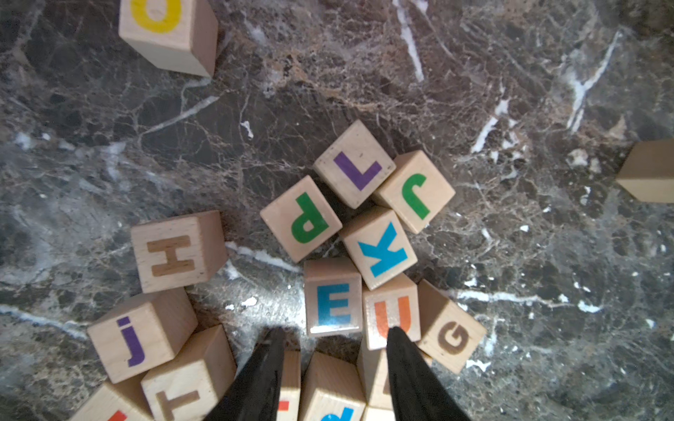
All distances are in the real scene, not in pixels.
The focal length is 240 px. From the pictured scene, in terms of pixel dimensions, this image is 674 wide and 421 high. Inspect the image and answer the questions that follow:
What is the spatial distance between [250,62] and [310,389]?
0.568 ft

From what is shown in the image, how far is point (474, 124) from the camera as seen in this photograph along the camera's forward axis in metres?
0.152

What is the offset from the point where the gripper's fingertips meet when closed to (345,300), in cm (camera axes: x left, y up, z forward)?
(-0.7, 0.5, 2.4)

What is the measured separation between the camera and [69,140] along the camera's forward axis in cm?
12.6

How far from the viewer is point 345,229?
13.1 cm

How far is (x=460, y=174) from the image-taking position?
0.503ft

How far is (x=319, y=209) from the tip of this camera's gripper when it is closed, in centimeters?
5.2

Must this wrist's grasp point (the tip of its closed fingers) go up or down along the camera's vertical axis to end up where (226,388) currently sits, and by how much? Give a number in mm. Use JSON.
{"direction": "down", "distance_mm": 42}

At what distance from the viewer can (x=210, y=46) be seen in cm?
12.4

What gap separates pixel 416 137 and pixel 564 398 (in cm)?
21.3

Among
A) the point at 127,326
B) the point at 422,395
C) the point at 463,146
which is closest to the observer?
the point at 422,395

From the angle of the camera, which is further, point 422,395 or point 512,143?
point 512,143

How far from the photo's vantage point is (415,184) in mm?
119

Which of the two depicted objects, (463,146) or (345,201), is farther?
(463,146)

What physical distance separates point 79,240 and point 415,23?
8.88 inches

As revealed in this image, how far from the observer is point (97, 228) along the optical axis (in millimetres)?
130

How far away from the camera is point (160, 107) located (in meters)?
0.130

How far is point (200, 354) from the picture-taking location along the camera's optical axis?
0.384 feet

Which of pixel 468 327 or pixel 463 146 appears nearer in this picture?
pixel 468 327

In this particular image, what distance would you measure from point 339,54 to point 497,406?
0.248 metres

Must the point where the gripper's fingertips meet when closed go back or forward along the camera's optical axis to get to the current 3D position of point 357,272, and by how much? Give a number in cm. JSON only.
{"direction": "forward", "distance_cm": 2.6}

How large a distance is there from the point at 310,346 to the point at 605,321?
0.217 meters

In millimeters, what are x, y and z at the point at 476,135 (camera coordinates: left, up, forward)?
(-94, 41, 153)

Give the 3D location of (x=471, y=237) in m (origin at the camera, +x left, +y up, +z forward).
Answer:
(-0.094, -0.021, 0.157)

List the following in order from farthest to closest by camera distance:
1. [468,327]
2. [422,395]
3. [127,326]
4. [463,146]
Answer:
[463,146] > [468,327] > [127,326] > [422,395]

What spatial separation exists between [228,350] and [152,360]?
1.54 inches

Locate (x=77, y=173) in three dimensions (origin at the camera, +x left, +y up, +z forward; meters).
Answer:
(0.137, 0.016, 0.127)
